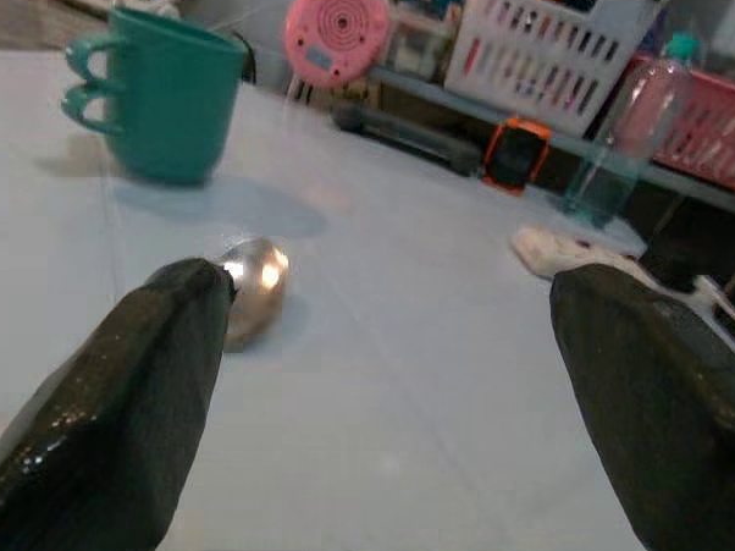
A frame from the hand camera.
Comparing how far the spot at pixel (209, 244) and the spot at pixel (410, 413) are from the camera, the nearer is the spot at pixel (410, 413).
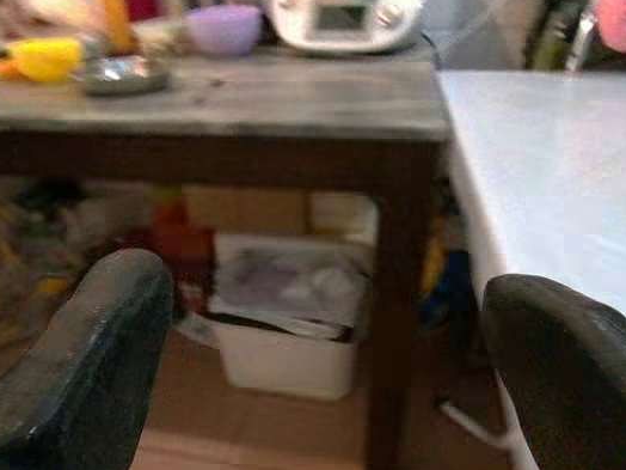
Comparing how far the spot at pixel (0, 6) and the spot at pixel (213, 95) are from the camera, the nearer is the spot at pixel (213, 95).
